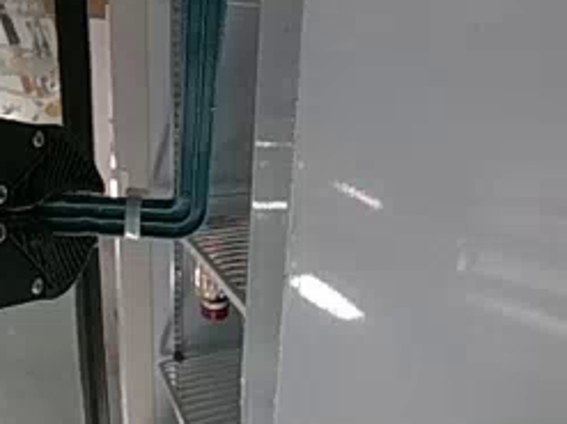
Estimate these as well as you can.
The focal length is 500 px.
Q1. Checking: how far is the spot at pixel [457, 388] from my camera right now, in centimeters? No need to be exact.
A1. 34 cm

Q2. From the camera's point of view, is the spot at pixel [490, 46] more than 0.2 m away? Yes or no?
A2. yes

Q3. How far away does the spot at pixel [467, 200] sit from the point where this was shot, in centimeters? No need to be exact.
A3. 29 cm

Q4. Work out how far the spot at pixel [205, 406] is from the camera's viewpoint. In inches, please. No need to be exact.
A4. 29 in

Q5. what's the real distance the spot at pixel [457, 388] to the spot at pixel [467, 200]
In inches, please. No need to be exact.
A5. 5 in

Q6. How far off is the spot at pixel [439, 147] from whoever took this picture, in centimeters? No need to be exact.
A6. 27 cm

